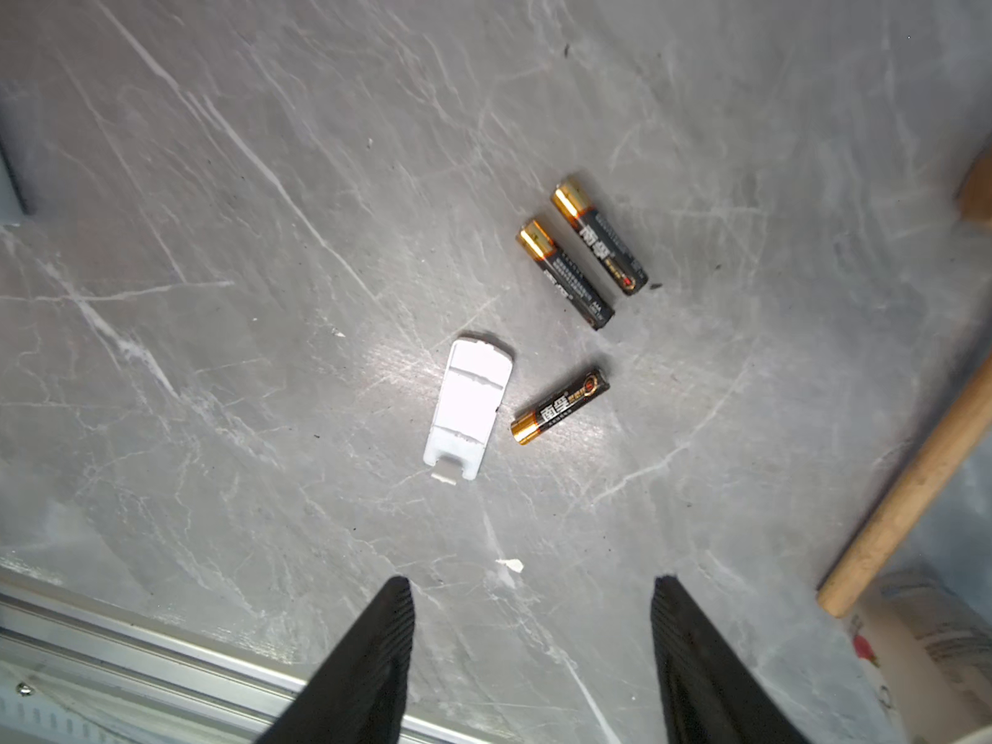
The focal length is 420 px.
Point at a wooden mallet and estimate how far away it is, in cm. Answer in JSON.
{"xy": [963, 425], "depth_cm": 14.9}
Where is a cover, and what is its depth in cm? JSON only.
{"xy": [469, 410], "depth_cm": 17.5}
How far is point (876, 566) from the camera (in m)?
0.172
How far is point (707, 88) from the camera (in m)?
0.133
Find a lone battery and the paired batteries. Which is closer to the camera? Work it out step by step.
Lone battery: pixel (560, 405), depth ≈ 16.3 cm
Paired batteries: pixel (599, 237), depth ≈ 14.1 cm
Depths: 14.1 < 16.3
Closer to the camera: paired batteries
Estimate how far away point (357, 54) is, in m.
0.138
